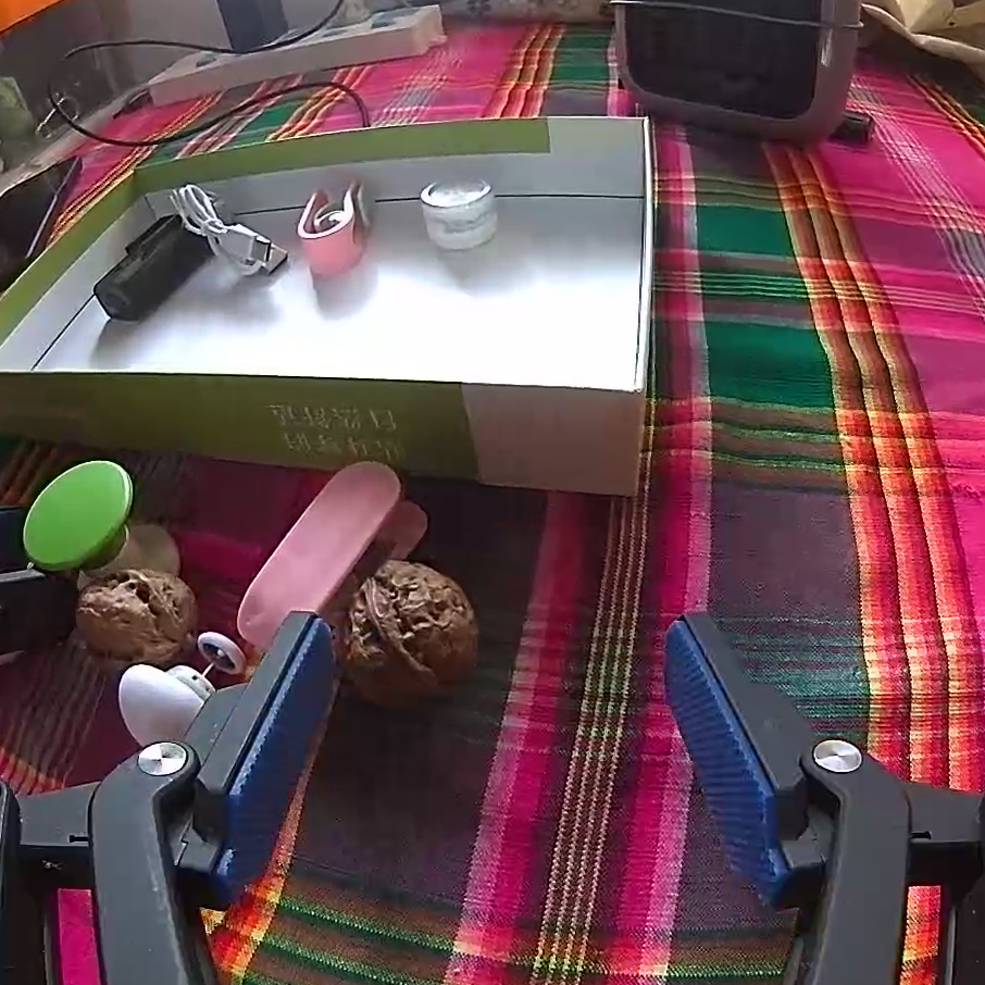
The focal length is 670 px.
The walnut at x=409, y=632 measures 1.0 inches across.
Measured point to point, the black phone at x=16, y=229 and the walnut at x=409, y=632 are 15.4 inches apart.
